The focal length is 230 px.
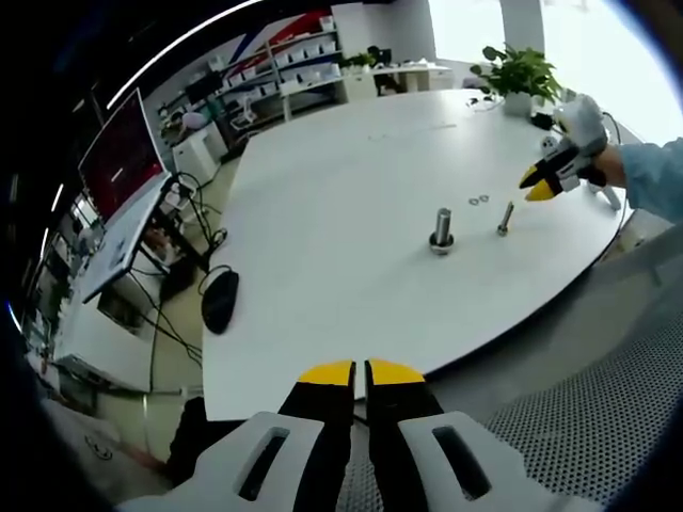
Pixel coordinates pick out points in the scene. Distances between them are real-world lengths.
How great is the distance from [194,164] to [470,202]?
346.8 centimetres

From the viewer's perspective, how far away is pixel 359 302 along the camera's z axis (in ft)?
0.960

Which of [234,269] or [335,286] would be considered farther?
[234,269]

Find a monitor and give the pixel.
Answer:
(120,160)

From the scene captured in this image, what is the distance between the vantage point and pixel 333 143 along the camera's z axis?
0.631m

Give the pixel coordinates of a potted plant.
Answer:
(520, 73)

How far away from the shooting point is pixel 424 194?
0.398m

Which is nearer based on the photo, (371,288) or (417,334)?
(417,334)

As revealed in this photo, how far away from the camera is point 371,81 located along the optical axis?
7.067 ft

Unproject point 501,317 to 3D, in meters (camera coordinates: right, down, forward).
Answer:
(0.184, 0.071, 0.234)

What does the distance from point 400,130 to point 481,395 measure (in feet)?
2.290

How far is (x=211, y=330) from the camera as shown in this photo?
0.291 metres

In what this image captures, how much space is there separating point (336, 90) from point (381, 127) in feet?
9.867

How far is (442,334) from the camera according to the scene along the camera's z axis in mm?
243

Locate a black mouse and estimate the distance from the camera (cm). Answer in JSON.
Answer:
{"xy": [220, 300], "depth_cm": 30.9}

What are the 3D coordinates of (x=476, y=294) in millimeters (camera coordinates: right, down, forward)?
(159, 44, 261)

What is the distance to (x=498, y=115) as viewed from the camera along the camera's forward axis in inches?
25.42

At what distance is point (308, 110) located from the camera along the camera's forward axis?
12.529 feet

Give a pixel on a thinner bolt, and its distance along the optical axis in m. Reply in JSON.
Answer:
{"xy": [505, 219], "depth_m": 0.290}

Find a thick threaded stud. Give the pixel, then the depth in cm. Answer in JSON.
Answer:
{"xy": [442, 228], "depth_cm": 28.0}

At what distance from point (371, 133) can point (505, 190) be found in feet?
1.441

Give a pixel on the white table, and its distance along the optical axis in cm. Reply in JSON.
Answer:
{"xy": [320, 203], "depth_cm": 44.2}

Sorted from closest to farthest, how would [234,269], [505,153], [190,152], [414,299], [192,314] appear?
[414,299] < [234,269] < [505,153] < [192,314] < [190,152]
